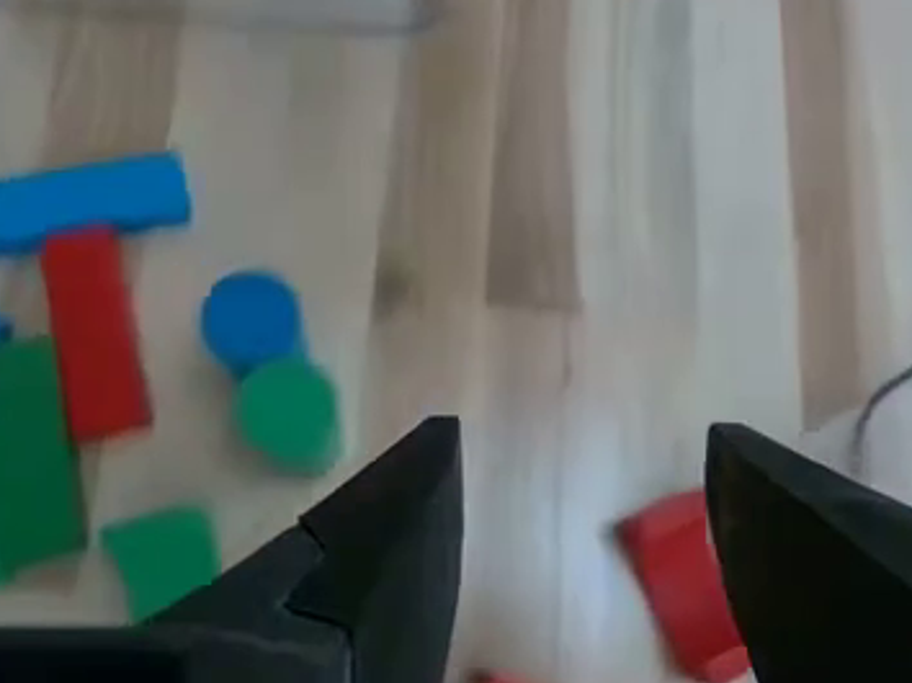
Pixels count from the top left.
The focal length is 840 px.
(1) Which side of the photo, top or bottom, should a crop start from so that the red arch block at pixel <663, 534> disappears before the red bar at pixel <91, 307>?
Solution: bottom
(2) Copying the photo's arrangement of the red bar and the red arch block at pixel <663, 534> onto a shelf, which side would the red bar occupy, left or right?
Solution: left
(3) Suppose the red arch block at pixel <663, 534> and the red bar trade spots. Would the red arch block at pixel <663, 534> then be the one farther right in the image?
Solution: no
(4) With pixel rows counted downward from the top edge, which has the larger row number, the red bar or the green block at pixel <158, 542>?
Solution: the green block
